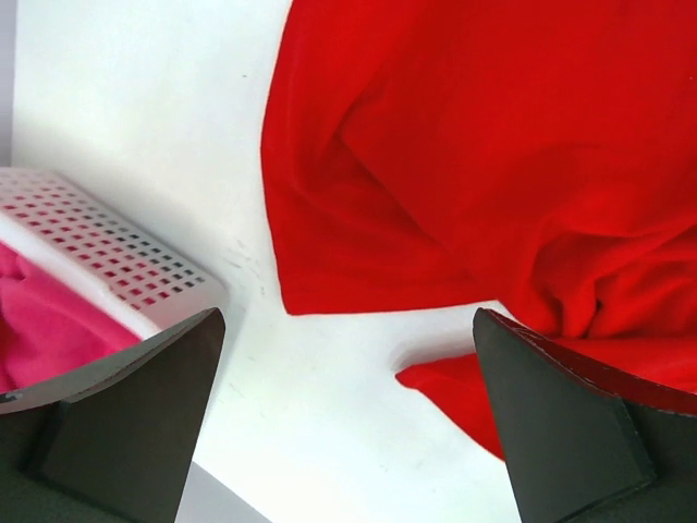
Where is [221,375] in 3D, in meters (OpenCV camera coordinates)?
(-0.116, 0.096, 0.384)

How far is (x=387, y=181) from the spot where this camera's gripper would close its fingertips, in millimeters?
122

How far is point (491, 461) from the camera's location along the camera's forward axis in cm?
31.4

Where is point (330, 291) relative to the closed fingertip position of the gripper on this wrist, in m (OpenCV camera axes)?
(-0.012, -0.001, 0.141)

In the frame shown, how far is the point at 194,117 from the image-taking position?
0.28 metres

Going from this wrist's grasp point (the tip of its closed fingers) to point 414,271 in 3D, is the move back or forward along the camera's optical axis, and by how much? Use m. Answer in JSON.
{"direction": "forward", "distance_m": 0.115}

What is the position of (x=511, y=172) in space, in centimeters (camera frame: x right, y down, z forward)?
(8.4, -5.0, 22.1)

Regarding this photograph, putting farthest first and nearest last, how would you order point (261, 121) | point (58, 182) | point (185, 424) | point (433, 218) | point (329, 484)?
point (329, 484), point (58, 182), point (261, 121), point (433, 218), point (185, 424)

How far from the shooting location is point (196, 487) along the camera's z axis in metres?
0.48

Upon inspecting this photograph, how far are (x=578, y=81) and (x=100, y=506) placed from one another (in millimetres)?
234

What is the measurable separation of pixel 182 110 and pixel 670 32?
0.27 meters

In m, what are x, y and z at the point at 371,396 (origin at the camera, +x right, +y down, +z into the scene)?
(0.016, 0.098, 0.329)

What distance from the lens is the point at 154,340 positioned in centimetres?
11.1

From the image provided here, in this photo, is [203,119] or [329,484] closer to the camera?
[203,119]

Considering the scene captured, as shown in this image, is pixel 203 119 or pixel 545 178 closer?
pixel 545 178

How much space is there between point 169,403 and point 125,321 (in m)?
0.14

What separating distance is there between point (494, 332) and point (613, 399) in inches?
2.22

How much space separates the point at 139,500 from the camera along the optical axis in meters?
0.09

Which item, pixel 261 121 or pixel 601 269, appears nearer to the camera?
pixel 601 269

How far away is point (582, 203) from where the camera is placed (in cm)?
20.1

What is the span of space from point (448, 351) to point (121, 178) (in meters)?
0.28

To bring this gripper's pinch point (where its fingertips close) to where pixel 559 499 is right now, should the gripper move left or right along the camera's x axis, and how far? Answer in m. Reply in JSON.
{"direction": "right", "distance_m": 0.046}

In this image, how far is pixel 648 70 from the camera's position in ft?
0.61

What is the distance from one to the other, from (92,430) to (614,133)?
0.756ft

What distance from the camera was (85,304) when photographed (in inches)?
9.12

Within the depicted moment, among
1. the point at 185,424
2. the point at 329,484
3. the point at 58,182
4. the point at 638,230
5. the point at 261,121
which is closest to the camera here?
the point at 185,424

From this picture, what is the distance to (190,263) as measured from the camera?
33.9 centimetres
